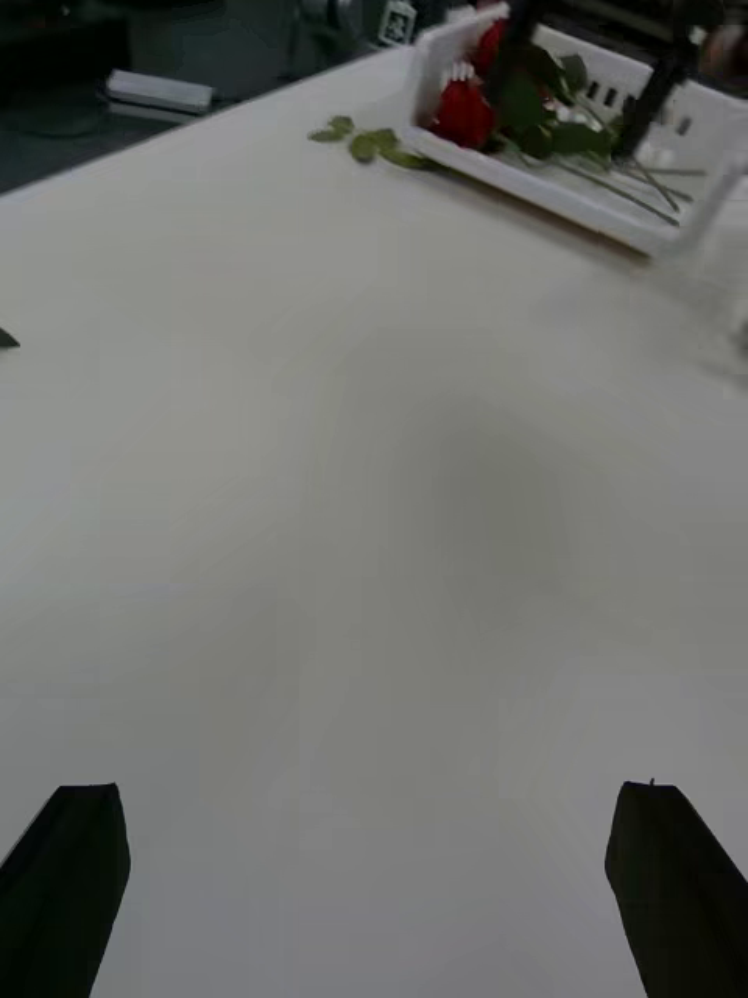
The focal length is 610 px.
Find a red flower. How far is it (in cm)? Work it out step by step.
Location: (463, 113)
Edge pixels: (440, 105), (495, 123)
Size in the image = sqrt((495 - 440)^2 + (123 - 105)^2) = 58 px
Physical size: about 6.4 cm
Distance from the camera = focal length * physical size / size in the image = 610 * 6.4 / 58 = 67.3 cm
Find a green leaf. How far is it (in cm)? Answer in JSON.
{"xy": [575, 70], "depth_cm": 78.4}
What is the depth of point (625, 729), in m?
0.33
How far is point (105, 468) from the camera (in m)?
0.38
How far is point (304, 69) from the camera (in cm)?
285.1
